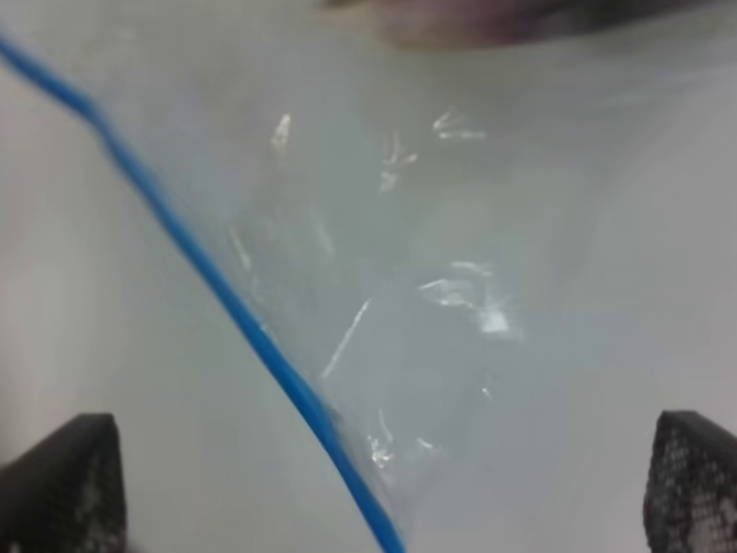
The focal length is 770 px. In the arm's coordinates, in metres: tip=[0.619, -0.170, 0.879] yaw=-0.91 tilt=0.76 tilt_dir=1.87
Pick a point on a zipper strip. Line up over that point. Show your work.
Zipper strip: pixel (210, 281)
Where the gripper would land: (688, 314)
Offset right in the picture ~ -0.215 m
Offset up in the picture ~ -0.015 m, ignoring height (the point only appears above the landing spot because of the viewpoint)
Picture right, in the arm's axes = (cos(yaw), sin(yaw)) = (cos(-0.91), sin(-0.91)) = (0.614, -0.790)
Picture up, in the arm's axes = (-sin(yaw), cos(yaw)) = (0.790, 0.614)
Move = offset right * picture right + offset up * picture up = -0.215 * (0.614, -0.790) + (-0.015) * (0.790, 0.614) = (-0.144, 0.161) m
Goal = tip + move = (0.619, -0.170) + (-0.144, 0.161) = (0.475, -0.009) m
Distance to move = sqrt((-0.144)**2 + 0.161**2) = 0.216 m
Lined up before the move (within 0.02 m)? 0.216 >= 0.02, so no
